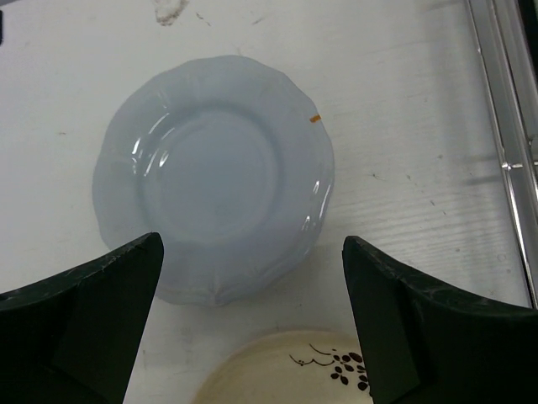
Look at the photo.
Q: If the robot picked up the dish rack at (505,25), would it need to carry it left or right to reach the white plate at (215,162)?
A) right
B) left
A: B
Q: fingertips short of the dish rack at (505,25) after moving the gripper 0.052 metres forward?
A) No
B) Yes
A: B
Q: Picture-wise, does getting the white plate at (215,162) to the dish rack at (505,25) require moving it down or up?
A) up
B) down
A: A
